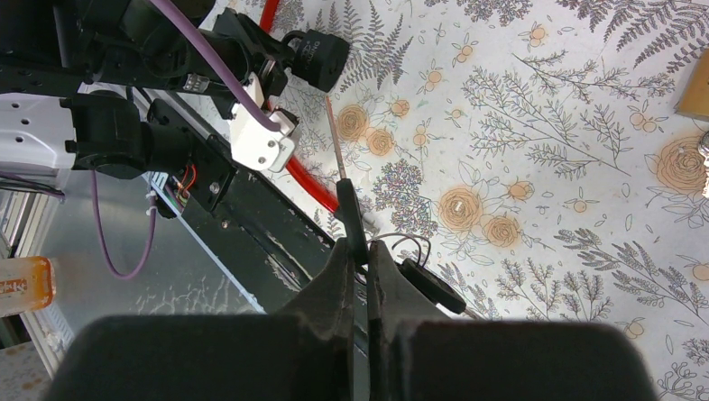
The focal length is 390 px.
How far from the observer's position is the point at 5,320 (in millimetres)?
2110

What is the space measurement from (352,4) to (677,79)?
0.304 m

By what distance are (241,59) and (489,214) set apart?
0.839 ft

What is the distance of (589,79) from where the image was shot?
0.995ft

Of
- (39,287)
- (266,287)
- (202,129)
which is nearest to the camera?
(266,287)

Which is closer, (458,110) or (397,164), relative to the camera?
(458,110)

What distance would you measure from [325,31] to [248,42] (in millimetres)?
125

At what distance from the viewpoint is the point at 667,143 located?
0.277m

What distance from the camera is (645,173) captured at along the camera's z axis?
283mm

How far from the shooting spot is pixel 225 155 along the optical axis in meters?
0.507

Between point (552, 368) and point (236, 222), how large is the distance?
0.489 metres

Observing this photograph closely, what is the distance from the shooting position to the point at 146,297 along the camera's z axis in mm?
586

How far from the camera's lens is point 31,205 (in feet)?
2.587

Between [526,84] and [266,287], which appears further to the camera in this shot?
[266,287]

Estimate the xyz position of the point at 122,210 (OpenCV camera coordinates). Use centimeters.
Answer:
(-36.8, 1.6, 62.4)

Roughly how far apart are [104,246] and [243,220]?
0.313m

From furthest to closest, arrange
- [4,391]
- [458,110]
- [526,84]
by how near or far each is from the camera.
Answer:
[4,391], [458,110], [526,84]

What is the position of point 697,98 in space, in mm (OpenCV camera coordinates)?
(237, -70, 259)

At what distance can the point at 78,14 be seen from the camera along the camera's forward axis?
24.3cm

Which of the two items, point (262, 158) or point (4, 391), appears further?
point (4, 391)

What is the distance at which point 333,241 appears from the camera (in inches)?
16.72

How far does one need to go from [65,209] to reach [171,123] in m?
0.339

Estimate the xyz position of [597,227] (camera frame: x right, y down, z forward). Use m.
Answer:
(0.191, 0.021, 0.299)
